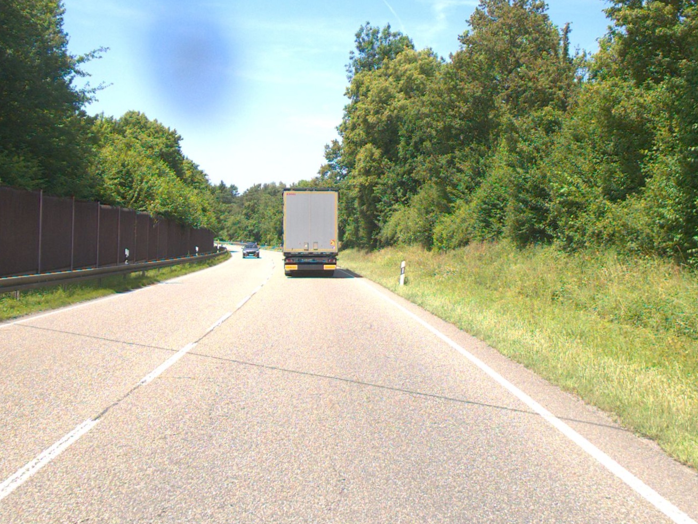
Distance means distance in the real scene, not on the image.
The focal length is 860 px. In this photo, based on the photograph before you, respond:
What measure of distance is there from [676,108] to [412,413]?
12.9m

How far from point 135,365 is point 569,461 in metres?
6.45

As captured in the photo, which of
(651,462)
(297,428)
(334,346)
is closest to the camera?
(651,462)

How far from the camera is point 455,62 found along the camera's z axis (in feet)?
154

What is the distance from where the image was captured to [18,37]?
2797 centimetres

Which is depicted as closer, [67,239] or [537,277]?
[537,277]

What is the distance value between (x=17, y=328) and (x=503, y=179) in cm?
2620

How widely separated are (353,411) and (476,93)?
39246mm

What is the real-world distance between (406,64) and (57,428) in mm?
71209

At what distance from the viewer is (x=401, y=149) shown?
6947 cm

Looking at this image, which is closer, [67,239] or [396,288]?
[396,288]

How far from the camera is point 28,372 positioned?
10.6 meters

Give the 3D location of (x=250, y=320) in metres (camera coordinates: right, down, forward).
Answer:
(-1.99, 1.13, 17.46)

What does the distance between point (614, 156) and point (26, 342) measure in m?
19.1

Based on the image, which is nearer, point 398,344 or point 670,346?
point 670,346

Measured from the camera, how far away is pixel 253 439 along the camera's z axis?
22.8ft

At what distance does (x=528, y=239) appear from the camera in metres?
33.3

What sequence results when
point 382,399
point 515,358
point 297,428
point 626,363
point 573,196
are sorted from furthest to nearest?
point 573,196
point 515,358
point 626,363
point 382,399
point 297,428

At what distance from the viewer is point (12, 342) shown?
1370cm

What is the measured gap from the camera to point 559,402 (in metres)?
8.59

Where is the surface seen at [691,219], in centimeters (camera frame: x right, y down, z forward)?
(700, -84, 1759)

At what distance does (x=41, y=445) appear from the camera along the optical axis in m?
6.61

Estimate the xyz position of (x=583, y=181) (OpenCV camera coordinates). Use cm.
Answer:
(736, -242, 2691)
